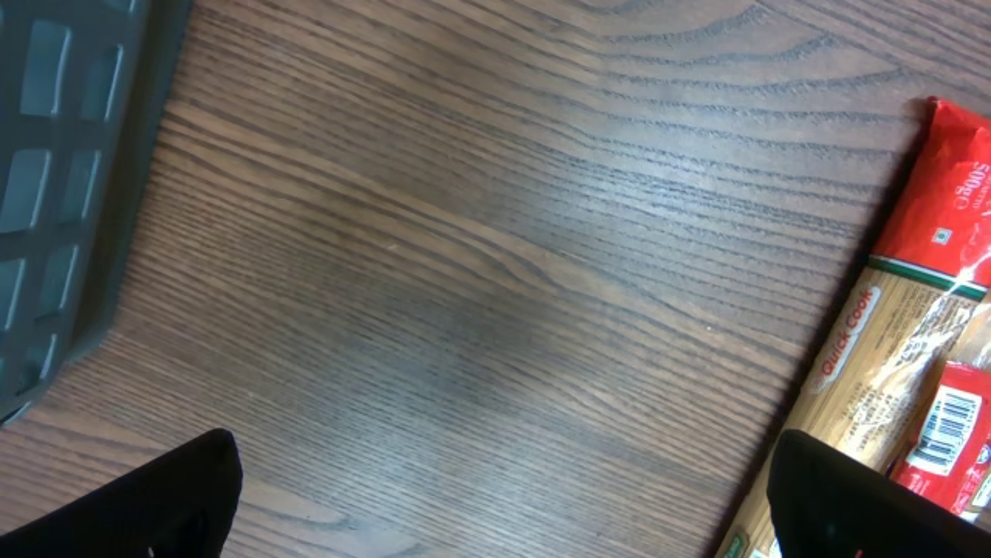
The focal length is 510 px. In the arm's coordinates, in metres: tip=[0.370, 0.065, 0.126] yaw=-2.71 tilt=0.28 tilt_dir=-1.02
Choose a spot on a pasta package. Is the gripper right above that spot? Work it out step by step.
Pasta package: pixel (920, 289)
Spot straight below the gripper: (506, 303)
Offset right in the picture ≈ 0.162 m
Offset up in the picture ≈ 0.015 m
Picture right, in the arm's axes = (cos(yaw), sin(yaw)) = (cos(-2.71), sin(-2.71)) = (-0.908, -0.418)
Picture up, in the arm's axes = (-sin(yaw), cos(yaw)) = (0.418, -0.908)
Move = offset right × picture right + offset up × picture up = 0.162 × (-0.908, -0.418) + 0.015 × (0.418, -0.908) = (-0.141, -0.081) m
Goal = tip + move = (0.370, 0.065) + (-0.141, -0.081) = (0.229, -0.016) m
Length of the move = √((-0.141)² + (-0.081)²) = 0.163 m
Lined up (within 0.02 m)? 0.163 ≥ 0.02, so no
